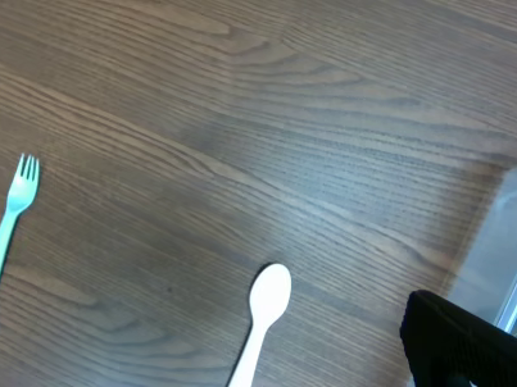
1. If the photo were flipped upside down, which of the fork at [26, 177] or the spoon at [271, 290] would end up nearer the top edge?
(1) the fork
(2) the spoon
2
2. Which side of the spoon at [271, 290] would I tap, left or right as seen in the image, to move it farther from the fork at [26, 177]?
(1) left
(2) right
1
